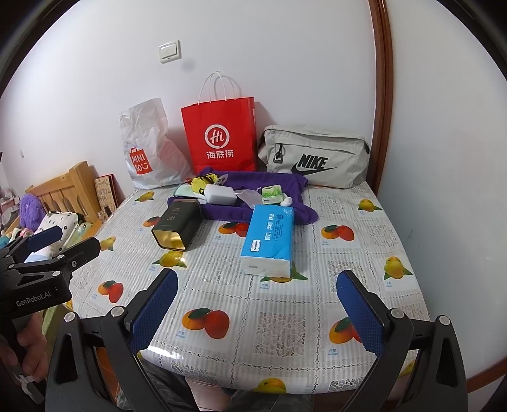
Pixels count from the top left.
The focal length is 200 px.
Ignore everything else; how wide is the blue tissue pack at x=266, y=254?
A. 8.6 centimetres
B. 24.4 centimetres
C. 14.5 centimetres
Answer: A. 8.6 centimetres
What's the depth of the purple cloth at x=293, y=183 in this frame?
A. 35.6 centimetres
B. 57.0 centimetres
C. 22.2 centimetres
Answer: B. 57.0 centimetres
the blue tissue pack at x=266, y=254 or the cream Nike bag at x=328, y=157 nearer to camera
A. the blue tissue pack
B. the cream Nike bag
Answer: A. the blue tissue pack
